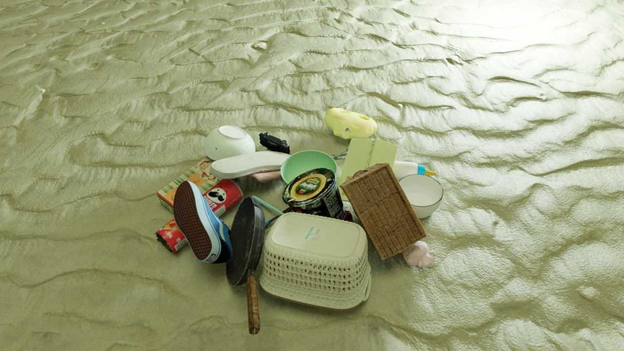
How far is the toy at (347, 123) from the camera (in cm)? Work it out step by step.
Edges: (323, 118), (375, 131)
Actual size ≈ 16.3 cm
Size in pixels = sqrt((375 - 323)^2 + (131 - 118)^2) = 54 px
Focal length ≈ 450 px
Depth = focal length * actual size / size in pixels = 450 * 16.3 / 54 = 135.8 cm
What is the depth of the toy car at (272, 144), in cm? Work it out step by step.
Edges: (259, 137), (290, 150)
Actual size ≈ 9.9 cm
Size in pixels = sqrt((290 - 259)^2 + (150 - 137)^2) = 34 px
Depth = focal length * actual size / size in pixels = 450 * 9.9 / 34 = 131.0 cm
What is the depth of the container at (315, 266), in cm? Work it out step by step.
Edges: (260, 261), (369, 261)
Actual size ≈ 23.7 cm
Size in pixels = 369 - 260 = 109 px
Depth = focal length * actual size / size in pixels = 450 * 23.7 / 109 = 97.8 cm
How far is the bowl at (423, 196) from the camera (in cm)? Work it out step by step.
Edges: (408, 175), (430, 216)
Actual size ≈ 11.7 cm
Size in pixels = sqrt((430 - 408)^2 + (216 - 175)^2) = 47 px
Depth = focal length * actual size / size in pixels = 450 * 11.7 / 47 = 112.0 cm
